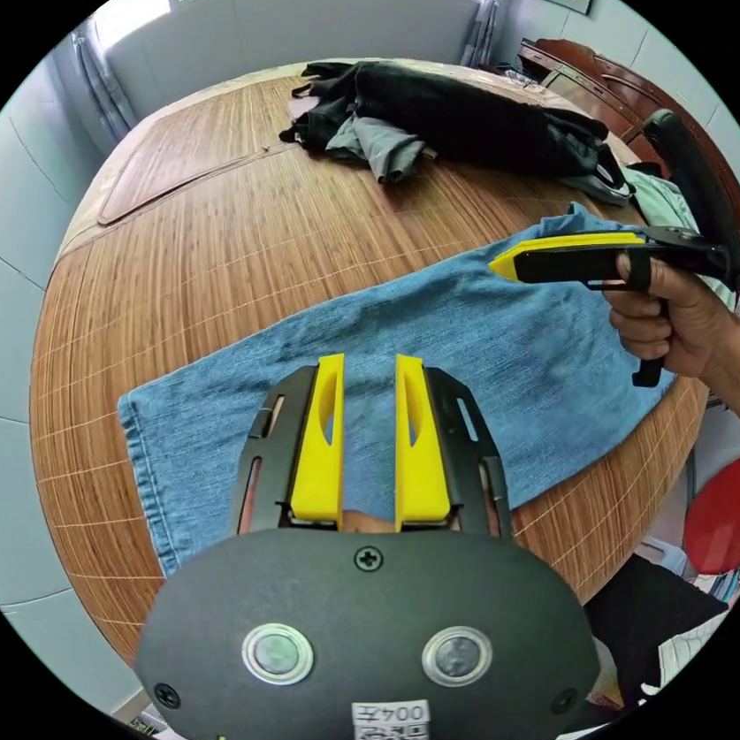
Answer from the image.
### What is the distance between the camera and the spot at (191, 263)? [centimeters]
Estimated at 28.2 cm.

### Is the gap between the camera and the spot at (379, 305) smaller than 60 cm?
yes

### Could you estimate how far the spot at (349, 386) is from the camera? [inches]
Approximately 9.5 in.

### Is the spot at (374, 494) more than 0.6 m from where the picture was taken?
no

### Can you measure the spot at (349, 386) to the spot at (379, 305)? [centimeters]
About 9.3 cm apart.

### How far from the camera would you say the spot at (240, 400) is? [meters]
It's about 0.237 m away.

